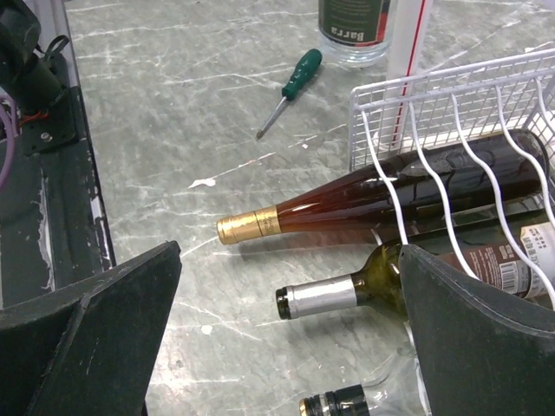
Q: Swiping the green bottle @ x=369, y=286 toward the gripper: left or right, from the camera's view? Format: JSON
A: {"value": "left"}
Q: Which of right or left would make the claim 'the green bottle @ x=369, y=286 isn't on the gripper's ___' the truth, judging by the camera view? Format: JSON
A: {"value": "left"}
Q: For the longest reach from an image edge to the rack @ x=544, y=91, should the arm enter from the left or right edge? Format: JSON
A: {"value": "left"}
